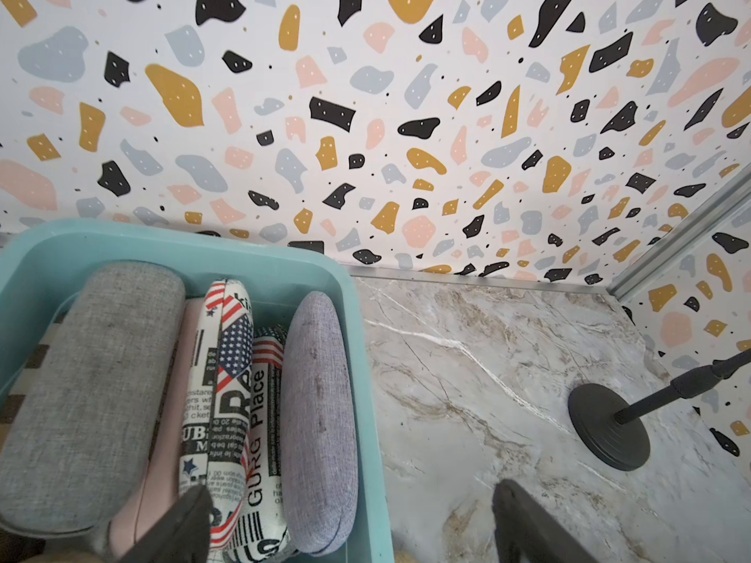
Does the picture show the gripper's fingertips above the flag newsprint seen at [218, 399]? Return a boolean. false
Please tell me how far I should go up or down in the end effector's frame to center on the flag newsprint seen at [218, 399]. down 5.5 centimeters
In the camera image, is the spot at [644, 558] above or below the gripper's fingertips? below
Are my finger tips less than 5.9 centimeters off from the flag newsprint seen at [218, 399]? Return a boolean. false
